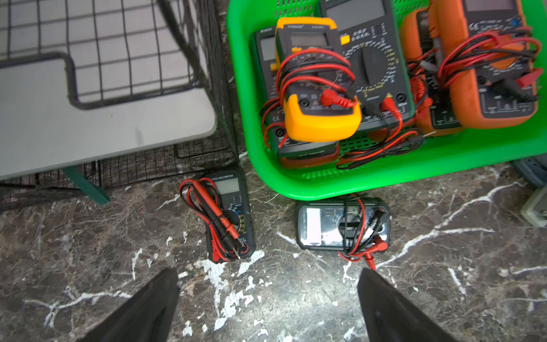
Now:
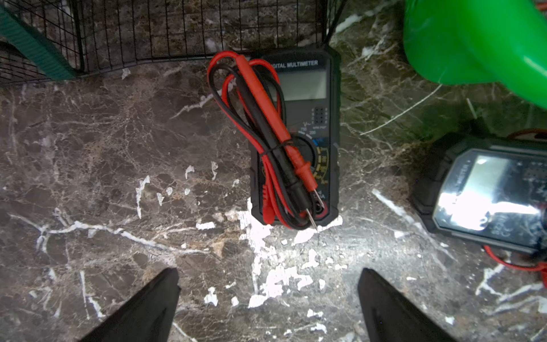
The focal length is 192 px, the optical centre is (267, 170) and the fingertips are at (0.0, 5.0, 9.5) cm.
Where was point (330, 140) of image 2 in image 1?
[244, 211]
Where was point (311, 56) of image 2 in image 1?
[229, 173]
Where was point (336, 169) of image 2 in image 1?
[250, 225]
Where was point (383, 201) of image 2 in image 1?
[283, 237]
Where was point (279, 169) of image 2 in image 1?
[217, 230]
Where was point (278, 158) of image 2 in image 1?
[217, 225]
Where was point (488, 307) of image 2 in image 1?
[351, 289]
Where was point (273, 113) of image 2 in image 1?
[212, 203]
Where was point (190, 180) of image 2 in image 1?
[169, 246]
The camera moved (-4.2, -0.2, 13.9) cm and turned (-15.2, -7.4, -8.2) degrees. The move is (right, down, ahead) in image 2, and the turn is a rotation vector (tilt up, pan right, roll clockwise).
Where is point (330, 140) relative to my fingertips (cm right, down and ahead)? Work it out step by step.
Match in image 1: (244, 211)
Lens distortion: small
Without the rotation = (244, 211) rotated by (15.2, 7.4, 8.2) degrees = (267, 158)
Disparity in x = 267 - 330 = -63 px
Pixels from centre = 267 - 267 = 0 px
Depth = (focal length * move right - pixels from centre * move ahead) / disparity = (192 * (-4.2) - 0 * 13.9) / (-63) = (-806.4 - 0) / (-63) = -806.4 / (-63) = 12.8 cm
Right of the camera = (x - centre x) * depth / focal length = (330 - 267) * 12.8 / 192 = 4.2 cm
Down from the camera = (y - centre y) * depth / focal length = (140 - 170) * 12.8 / 192 = -2.0 cm
From the fingertips = (right, down, depth) - fingertips = (4.2, -2.0, 12.8) - (0.0, 5.0, 9.5) = (4.2, -7.0, 3.3) cm
Would the fingertips close on that exact spot? no
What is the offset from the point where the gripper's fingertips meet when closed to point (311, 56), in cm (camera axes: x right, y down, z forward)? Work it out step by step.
Match in image 1: (229, 173)
Lens distortion: small, but non-square pixels can throw off triangulation
Depth by eye ~ 12.8 cm
Right of the camera ~ 3.0 cm
Down from the camera ~ -7.1 cm
From the fingertips = (right, down, depth) - fingertips = (3.0, -7.1, 12.8) - (0.0, 5.0, 9.5) = (3.0, -12.1, 3.3) cm
Would the fingertips close on that exact spot? no
